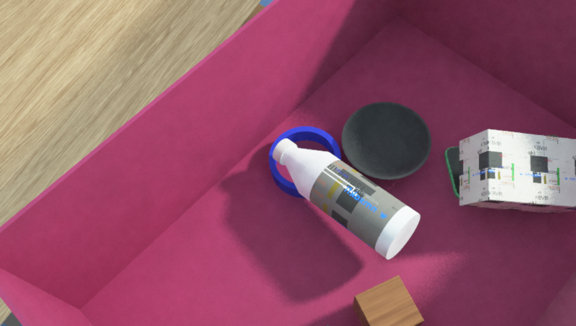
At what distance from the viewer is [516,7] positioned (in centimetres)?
64.4

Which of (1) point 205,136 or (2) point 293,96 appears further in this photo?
(2) point 293,96

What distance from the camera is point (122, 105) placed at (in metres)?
1.62

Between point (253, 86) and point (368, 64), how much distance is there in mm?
225

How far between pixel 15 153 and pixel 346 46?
1.19m

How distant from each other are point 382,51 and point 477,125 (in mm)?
172

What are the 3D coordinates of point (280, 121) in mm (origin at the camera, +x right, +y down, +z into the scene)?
(-10, -56, 739)

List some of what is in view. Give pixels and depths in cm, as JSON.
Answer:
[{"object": "box", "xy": [517, 172], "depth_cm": 59.2}, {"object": "bowl", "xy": [386, 140], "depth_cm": 71.6}, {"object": "bottle", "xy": [349, 197], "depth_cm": 59.2}]

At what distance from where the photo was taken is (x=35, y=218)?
0.48 m

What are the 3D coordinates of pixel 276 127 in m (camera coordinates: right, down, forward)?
(-0.016, -0.048, 0.739)

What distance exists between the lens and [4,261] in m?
0.48

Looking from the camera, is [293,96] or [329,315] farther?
[293,96]

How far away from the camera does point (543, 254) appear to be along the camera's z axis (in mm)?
640

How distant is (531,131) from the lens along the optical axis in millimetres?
714

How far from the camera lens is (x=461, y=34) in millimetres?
744

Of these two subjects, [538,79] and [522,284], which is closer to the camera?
[522,284]

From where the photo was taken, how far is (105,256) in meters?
0.61

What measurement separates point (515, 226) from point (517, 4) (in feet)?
0.86
